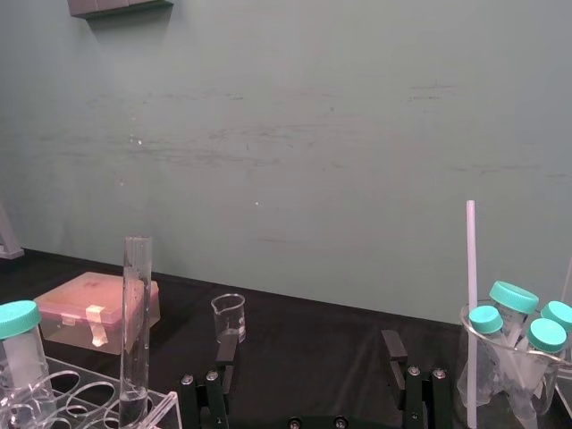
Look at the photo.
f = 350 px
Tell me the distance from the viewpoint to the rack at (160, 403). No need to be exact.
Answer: ~239 mm
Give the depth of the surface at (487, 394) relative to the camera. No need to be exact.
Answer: ~291 mm
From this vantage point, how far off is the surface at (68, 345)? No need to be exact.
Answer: ~418 mm
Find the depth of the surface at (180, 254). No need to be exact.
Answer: ~951 mm
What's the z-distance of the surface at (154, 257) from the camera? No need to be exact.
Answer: ~993 mm
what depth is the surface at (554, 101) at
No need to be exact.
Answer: ~566 mm
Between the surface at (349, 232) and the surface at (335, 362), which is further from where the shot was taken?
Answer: the surface at (349, 232)
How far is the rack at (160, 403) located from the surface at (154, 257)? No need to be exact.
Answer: ~810 mm
